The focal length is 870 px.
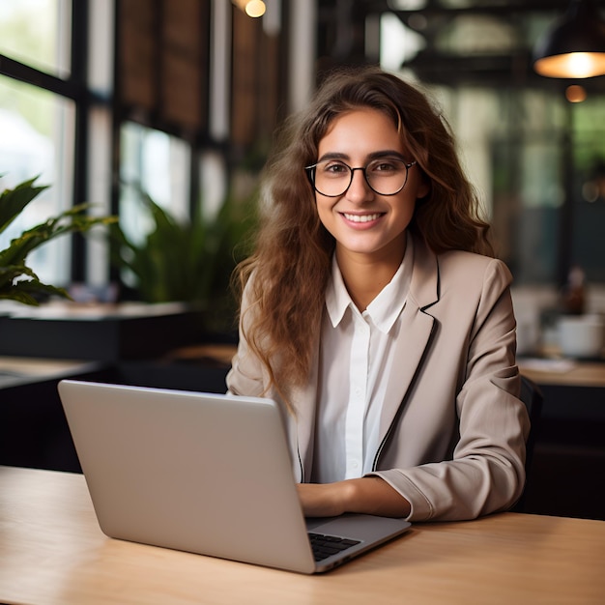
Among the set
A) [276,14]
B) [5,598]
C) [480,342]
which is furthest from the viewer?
[276,14]

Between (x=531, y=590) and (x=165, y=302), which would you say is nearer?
(x=531, y=590)

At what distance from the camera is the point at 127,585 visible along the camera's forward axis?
41.1 inches

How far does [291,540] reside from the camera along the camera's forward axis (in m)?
1.06

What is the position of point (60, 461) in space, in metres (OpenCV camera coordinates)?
(-0.78, 0.51, 2.83)

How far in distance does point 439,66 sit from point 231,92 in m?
2.04

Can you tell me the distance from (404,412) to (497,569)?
58 centimetres

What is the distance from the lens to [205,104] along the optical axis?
6.55 meters

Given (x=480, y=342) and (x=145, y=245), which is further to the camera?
(x=145, y=245)

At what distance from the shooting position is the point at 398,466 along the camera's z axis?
1.66m

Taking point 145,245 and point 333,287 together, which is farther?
point 145,245

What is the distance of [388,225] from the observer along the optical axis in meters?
1.73

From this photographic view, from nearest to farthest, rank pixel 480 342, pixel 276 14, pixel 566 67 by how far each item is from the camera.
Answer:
pixel 480 342
pixel 566 67
pixel 276 14

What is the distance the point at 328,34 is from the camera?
7.98m

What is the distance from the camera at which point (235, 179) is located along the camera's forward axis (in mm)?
6887

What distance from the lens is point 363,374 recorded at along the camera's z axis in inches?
67.6

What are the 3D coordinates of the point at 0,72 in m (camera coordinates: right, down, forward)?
(-1.41, -1.07, 4.07)

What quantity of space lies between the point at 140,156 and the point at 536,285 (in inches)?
151

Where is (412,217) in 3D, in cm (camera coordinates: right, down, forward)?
(24, -18, 189)

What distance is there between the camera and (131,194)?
534cm

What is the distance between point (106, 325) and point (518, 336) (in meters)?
1.57

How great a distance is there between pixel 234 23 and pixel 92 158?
2.49 meters

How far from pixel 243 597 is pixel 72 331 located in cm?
228
